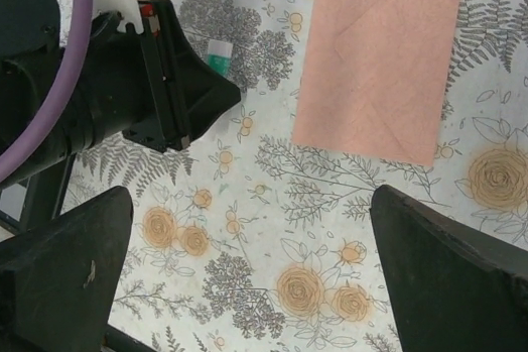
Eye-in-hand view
- L/R of the green glue stick w.r.t. gripper: Left.
- range to the green glue stick: 38.8 centimeters.
